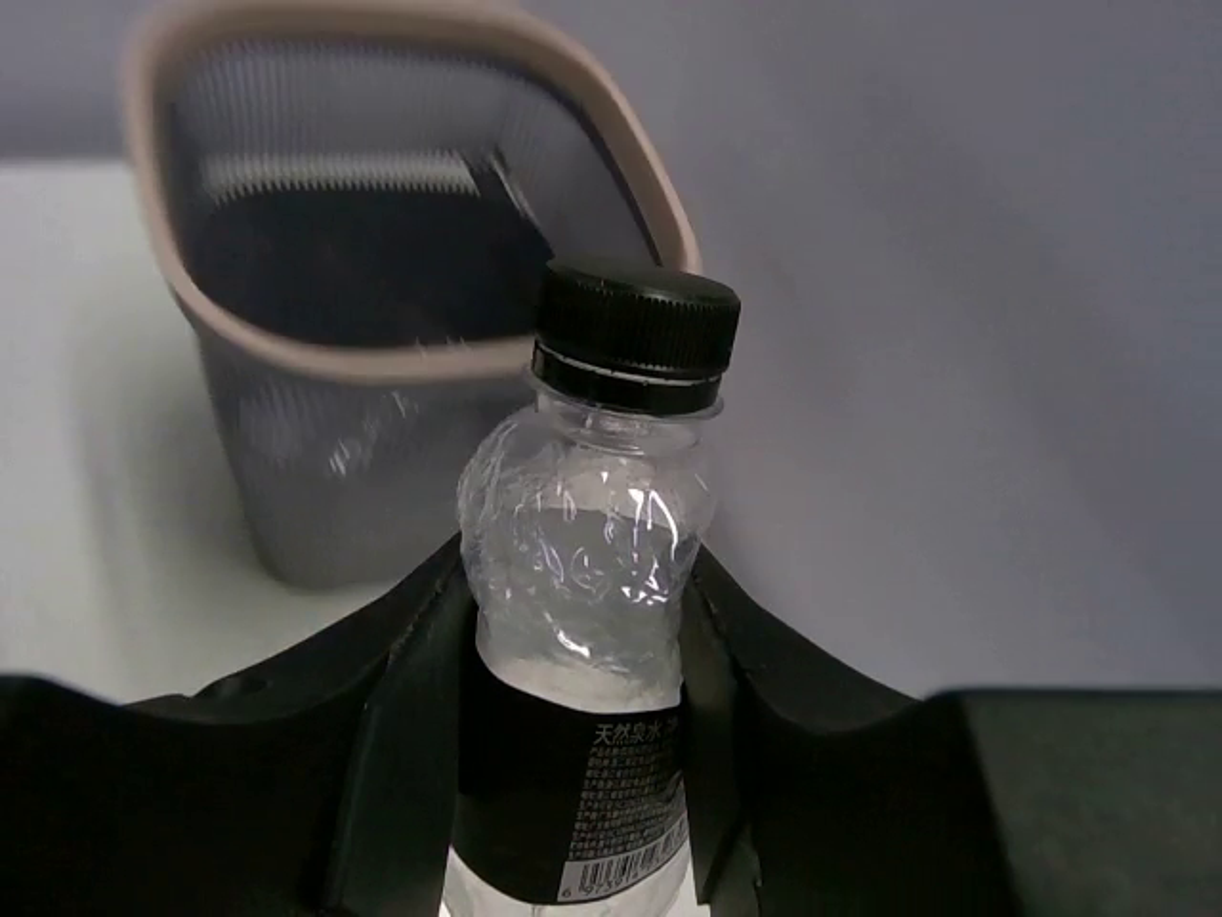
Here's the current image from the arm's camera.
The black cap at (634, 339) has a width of 1.2 in.
